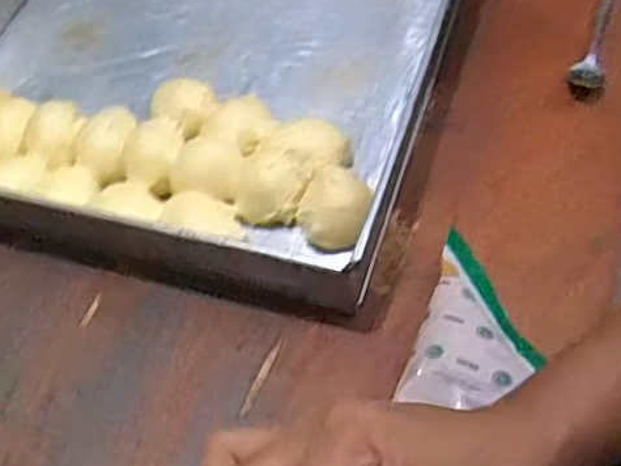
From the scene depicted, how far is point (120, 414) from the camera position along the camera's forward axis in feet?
1.59

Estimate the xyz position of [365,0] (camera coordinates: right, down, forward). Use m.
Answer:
(0.050, -0.213, 0.696)

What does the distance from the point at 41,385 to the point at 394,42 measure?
0.40m

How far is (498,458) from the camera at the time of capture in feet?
0.86

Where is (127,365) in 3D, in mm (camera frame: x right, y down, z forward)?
(-119, 86, 501)

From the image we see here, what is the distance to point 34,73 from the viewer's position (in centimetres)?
68.1

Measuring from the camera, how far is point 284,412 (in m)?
0.47

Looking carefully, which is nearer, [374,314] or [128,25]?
[374,314]

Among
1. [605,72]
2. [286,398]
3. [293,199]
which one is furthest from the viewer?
[605,72]

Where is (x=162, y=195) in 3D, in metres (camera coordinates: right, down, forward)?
(-0.109, -0.027, 0.565)

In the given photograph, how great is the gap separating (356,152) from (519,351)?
0.21 meters

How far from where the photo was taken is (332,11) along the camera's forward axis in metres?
0.69

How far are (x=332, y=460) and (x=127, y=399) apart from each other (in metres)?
0.28

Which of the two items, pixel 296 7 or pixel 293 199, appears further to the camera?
pixel 296 7

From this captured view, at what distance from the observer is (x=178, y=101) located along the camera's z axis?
1.985 ft

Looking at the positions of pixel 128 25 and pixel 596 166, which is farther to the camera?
pixel 128 25

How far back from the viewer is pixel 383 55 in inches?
25.79

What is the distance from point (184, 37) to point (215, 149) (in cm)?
17.7

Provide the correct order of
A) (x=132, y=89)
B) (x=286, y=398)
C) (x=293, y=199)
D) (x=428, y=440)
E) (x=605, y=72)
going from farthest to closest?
(x=132, y=89)
(x=605, y=72)
(x=293, y=199)
(x=286, y=398)
(x=428, y=440)

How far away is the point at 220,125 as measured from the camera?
0.58 m

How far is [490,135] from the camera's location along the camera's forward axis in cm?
59.5

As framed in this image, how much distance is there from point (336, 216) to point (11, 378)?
243 mm

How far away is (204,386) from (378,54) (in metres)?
0.33
